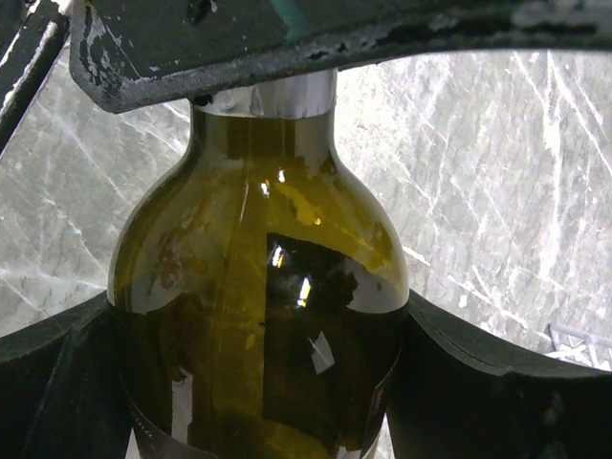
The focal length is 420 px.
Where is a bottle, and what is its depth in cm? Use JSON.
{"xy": [258, 291], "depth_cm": 7.8}
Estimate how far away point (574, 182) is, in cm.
28.0
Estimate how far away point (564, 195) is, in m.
0.278
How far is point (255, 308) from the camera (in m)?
0.078
